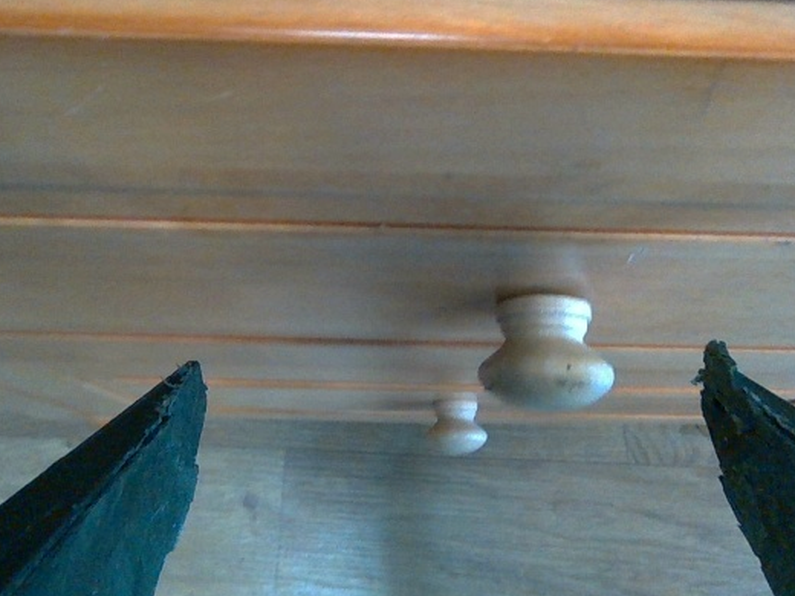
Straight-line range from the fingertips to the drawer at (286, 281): 3 cm.
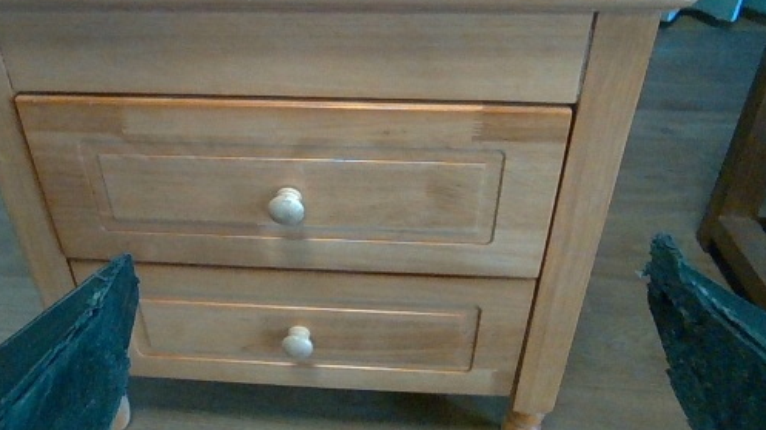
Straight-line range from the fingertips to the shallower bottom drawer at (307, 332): 44 cm.
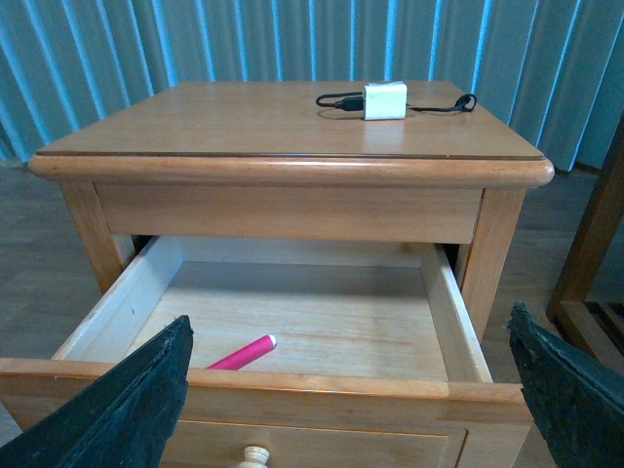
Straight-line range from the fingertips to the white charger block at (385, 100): 40 cm.
